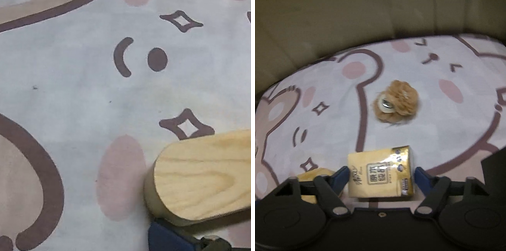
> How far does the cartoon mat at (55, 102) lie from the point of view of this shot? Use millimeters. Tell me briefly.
Close to 180 millimeters.
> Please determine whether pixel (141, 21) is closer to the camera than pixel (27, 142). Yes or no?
No.
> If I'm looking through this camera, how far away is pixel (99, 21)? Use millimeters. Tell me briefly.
Approximately 217 millimeters.
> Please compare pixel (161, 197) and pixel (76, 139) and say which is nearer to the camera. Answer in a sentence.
It looks like pixel (161, 197) is nearer.
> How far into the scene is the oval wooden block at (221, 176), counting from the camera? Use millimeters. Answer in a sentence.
I'd say 150 millimeters.
